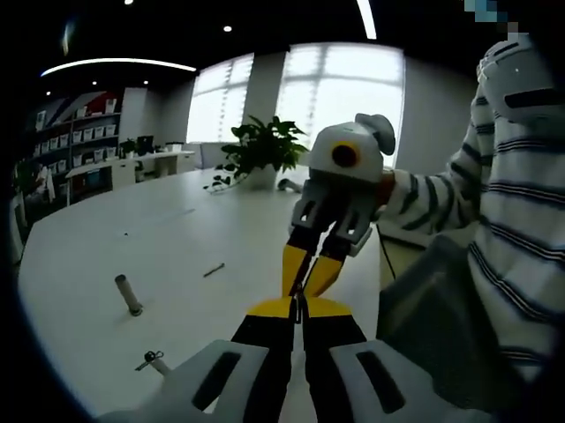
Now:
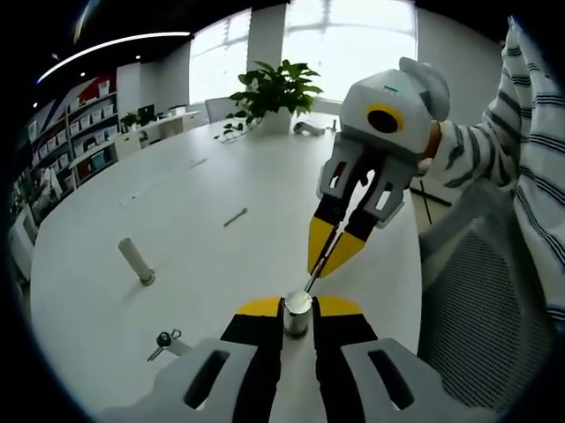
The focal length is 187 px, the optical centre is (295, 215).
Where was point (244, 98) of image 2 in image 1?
[234, 152]
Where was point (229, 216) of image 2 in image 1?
[209, 268]
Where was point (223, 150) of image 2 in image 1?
[211, 201]
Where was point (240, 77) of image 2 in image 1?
[233, 129]
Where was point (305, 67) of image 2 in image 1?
[293, 125]
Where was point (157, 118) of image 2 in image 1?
[154, 151]
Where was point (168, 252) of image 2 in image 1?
[155, 290]
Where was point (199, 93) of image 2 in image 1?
[195, 134]
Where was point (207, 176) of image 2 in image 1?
[194, 226]
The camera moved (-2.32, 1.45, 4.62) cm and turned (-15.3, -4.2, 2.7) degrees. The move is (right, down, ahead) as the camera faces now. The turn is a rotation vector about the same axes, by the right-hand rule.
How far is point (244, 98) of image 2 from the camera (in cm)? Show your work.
Match in image 1: (234, 152)
Lens distortion: too large to triangulate
Depth ≈ 65.7 cm
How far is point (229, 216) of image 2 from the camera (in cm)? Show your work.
Match in image 1: (209, 268)
Lens distortion: too large to triangulate
Depth ≈ 29.1 cm
